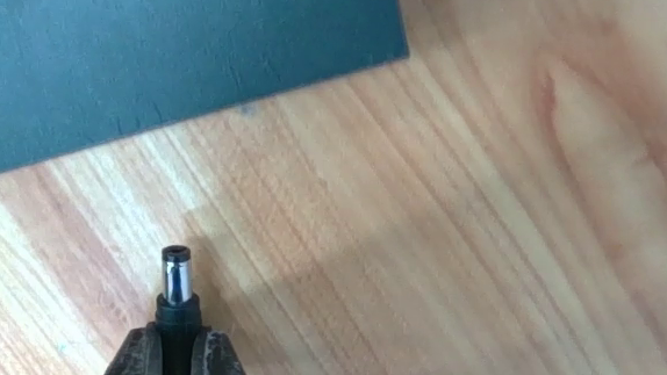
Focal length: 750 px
Estimate how far from the lens point (30, 77) is. Round it. Tell me briefly.
Roughly 11 cm from the viewpoint.
Estimate how far from the lens point (625, 366) is. Round it. Tell me briefly.
Roughly 14 cm from the viewpoint.
Estimate how far from the lens point (364, 231) is. Round it. Tell me briefly.
Roughly 14 cm from the viewpoint.
Estimate how far from the lens point (444, 315) is. Round it. Tell me briefly.
Roughly 14 cm from the viewpoint.
Estimate how far from the lens point (47, 186) is. Round it. Tell me briefly.
Roughly 14 cm from the viewpoint.
